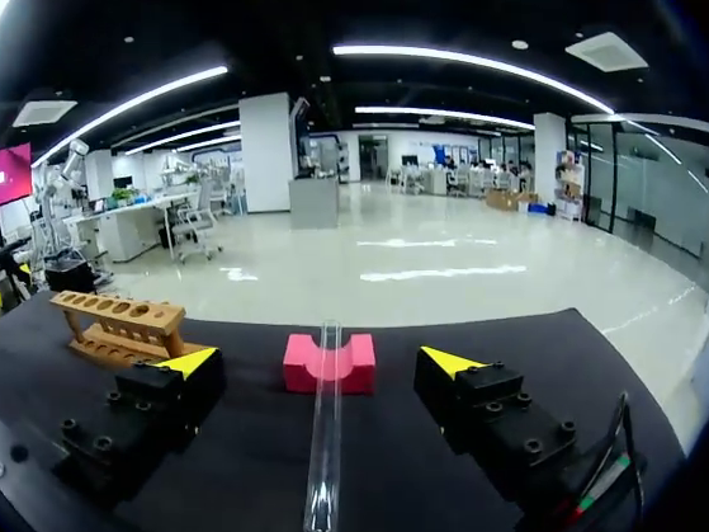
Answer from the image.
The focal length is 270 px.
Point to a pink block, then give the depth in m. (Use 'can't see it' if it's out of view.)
x=350, y=363, 0.22 m
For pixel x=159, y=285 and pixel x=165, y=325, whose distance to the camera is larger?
pixel x=159, y=285
